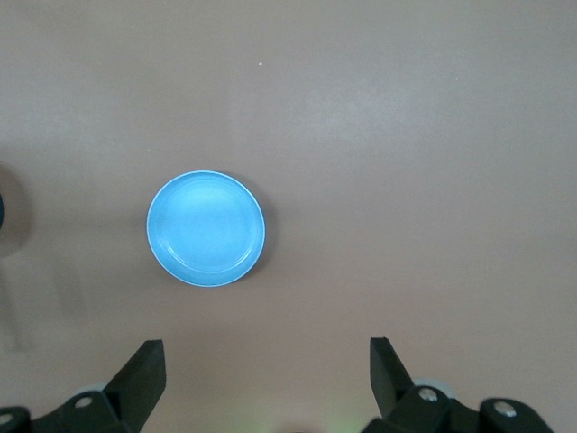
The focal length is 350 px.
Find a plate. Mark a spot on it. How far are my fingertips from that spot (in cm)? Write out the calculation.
Where the fingertips would meet: at (267, 345), depth ≈ 16.4 cm
Plate: at (205, 223), depth ≈ 58.9 cm
Ahead = object depth − fingertip depth = 58.9 − 16.4 = 42.5 cm
Right of the fingertips ≈ -13.3 cm
Down from the fingertips ≈ -5.1 cm
Distance = √(ahead² + right² + down²) = √(42.5² + (-13.3)² + (-5.1)²) = 44.8 cm
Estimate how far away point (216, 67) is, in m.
0.552
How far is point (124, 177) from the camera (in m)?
0.586
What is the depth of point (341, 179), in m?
0.579
